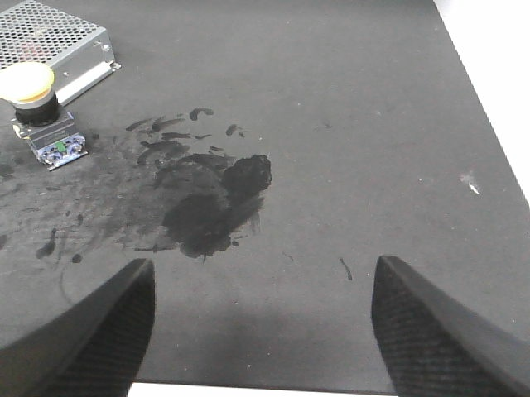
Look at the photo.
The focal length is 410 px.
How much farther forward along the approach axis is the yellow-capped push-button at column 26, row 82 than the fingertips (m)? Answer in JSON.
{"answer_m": 0.188}
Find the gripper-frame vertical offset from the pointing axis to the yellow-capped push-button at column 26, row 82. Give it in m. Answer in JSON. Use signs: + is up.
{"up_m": 0.036}
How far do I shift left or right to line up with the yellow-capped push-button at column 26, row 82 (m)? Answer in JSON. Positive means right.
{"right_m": -0.161}
